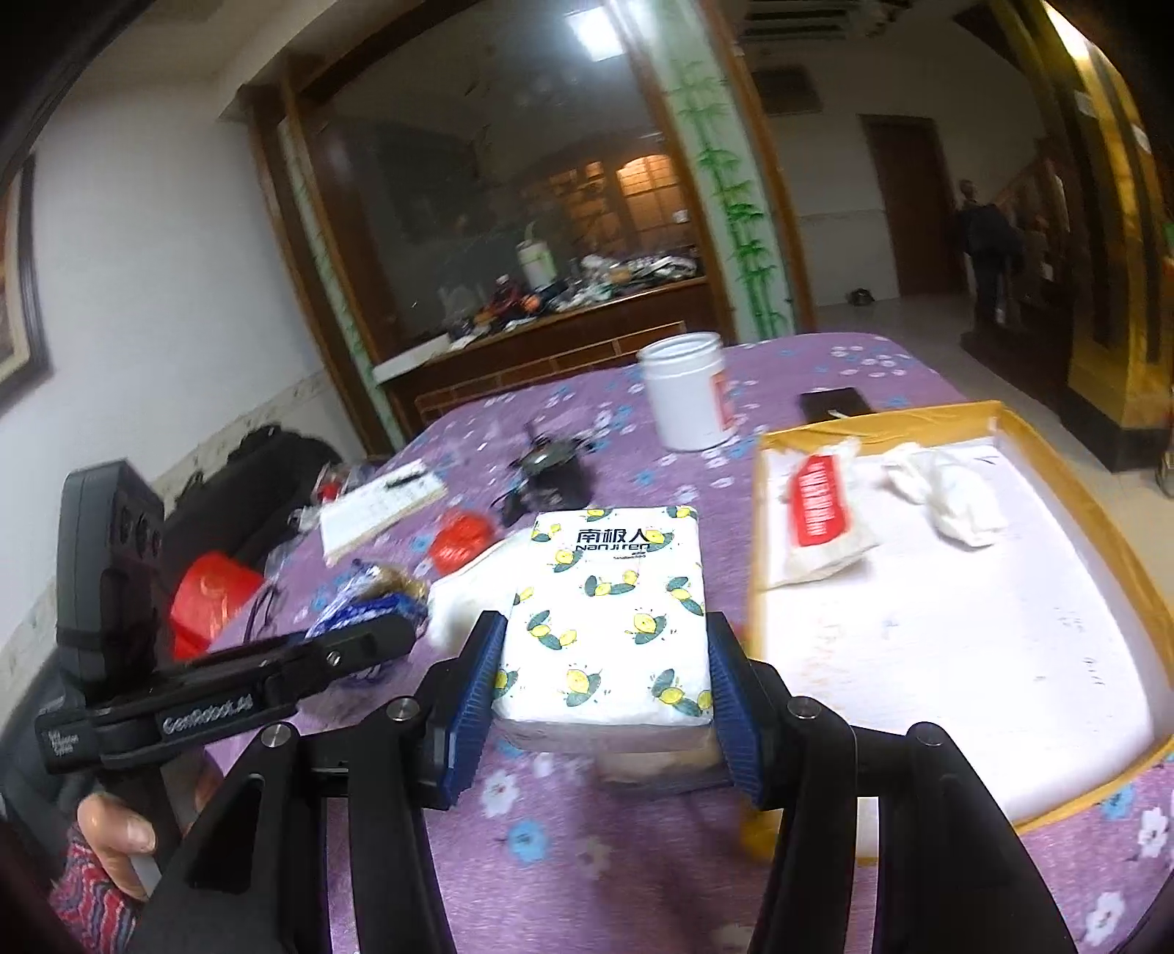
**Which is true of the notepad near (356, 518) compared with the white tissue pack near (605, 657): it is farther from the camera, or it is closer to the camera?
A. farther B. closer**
A. farther

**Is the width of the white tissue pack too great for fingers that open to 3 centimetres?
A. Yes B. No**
A. Yes

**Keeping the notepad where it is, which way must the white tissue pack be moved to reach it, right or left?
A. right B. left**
B. left

